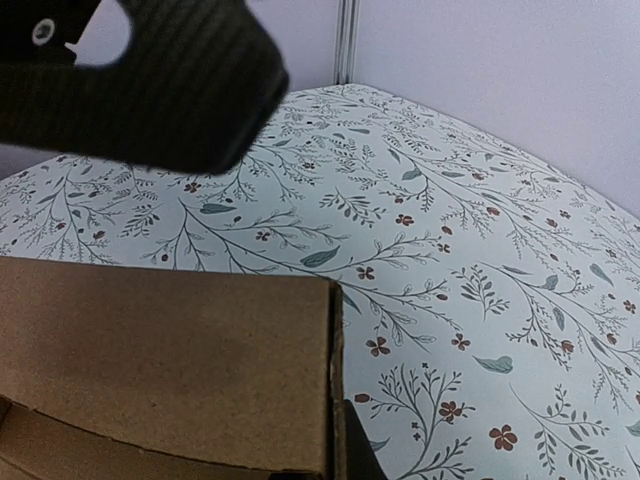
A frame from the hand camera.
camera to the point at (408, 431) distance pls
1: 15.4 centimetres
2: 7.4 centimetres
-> 1: 15.4 centimetres
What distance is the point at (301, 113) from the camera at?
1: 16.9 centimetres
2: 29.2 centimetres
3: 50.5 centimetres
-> 3: 50.5 centimetres
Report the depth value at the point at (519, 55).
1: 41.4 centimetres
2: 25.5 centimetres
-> 1: 41.4 centimetres
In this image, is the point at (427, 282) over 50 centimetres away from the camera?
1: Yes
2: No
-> 2: No
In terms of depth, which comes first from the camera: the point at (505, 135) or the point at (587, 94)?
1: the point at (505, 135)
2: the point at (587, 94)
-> 2: the point at (587, 94)
